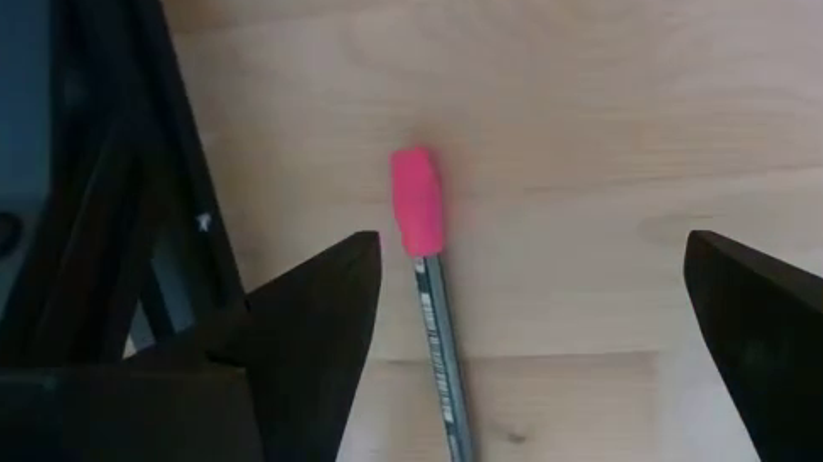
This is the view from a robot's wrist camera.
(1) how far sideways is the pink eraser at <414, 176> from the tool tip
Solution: 0.024 m left to line up with the pink eraser at <414, 176>.
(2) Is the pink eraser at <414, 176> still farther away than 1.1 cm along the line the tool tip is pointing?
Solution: yes
